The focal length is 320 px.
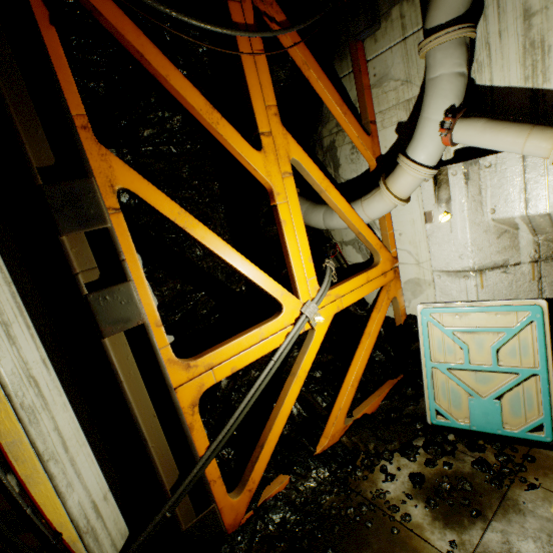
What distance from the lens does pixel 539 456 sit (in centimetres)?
437

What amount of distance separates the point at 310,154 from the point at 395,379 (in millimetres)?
4960

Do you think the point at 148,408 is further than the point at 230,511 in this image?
No

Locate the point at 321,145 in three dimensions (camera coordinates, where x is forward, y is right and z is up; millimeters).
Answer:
(6775, 931, 2713)

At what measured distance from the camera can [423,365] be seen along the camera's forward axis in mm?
5215

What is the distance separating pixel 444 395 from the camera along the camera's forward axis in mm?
5034

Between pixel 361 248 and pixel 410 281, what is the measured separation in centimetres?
121

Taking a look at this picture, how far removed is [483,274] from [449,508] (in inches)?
125

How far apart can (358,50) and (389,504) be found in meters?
6.83

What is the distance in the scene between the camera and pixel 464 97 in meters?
4.60

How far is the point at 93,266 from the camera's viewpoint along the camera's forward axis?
3.24 m

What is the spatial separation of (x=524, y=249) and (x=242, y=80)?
450cm

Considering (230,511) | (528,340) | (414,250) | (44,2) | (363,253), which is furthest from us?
(363,253)

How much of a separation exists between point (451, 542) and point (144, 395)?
3.88 m

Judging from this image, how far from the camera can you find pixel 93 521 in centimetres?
322

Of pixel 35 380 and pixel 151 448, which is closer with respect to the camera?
pixel 35 380

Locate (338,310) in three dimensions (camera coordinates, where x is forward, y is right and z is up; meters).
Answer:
(5.24, 1.01, -0.56)

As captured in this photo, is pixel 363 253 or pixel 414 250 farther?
pixel 363 253

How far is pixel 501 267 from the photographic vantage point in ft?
15.5

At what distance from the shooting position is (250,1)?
162 inches

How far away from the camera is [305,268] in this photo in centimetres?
479

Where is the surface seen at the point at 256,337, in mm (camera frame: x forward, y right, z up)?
(4303, -262, -824)

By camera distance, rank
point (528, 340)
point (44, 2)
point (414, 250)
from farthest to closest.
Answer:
point (414, 250) → point (528, 340) → point (44, 2)
